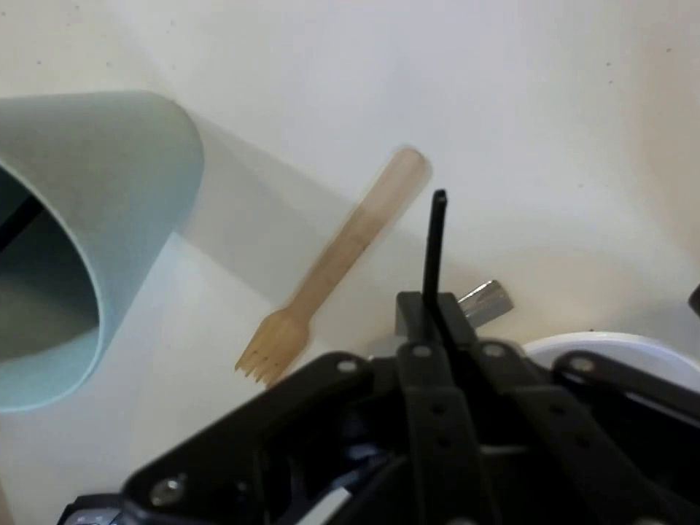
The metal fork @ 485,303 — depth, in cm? 26.4cm
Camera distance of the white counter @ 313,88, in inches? 9.0in
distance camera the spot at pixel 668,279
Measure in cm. 25.3cm
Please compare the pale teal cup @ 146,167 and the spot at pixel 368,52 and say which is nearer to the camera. the pale teal cup @ 146,167
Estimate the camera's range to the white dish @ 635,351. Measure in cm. 25.6cm
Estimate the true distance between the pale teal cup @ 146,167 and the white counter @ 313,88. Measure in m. 0.088m
